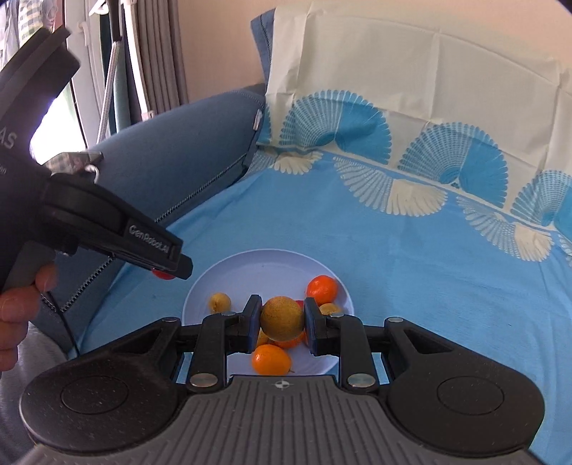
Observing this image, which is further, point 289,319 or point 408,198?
point 408,198

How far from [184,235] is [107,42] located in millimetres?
785

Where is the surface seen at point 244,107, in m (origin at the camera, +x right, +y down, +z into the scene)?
(-0.093, -0.317, 0.580)

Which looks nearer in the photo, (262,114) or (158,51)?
(262,114)

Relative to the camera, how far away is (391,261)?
38.2 cm

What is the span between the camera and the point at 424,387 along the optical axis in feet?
0.164

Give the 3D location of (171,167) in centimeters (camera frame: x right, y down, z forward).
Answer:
(-18.9, -12.2, 41.3)

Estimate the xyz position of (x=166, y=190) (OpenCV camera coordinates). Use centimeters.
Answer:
(-19.5, -8.3, 41.2)

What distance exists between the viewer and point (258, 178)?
54.4 centimetres

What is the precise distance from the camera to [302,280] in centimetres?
34.9

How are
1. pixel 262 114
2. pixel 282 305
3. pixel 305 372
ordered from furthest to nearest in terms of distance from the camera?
1. pixel 262 114
2. pixel 305 372
3. pixel 282 305

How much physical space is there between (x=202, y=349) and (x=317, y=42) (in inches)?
25.49

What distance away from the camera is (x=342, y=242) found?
0.415 meters

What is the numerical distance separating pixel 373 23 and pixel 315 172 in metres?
0.381

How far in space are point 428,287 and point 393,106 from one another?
0.387 m

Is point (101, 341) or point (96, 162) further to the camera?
point (96, 162)

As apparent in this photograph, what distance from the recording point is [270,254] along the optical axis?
0.368m

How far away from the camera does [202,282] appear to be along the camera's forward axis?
1.072ft

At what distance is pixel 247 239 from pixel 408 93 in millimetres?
451

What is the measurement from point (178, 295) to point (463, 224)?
51.6 cm

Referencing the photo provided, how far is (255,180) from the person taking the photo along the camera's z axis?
0.537 m

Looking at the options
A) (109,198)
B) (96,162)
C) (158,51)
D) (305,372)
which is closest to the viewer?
(109,198)

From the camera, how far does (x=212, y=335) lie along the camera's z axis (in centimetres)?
8.0
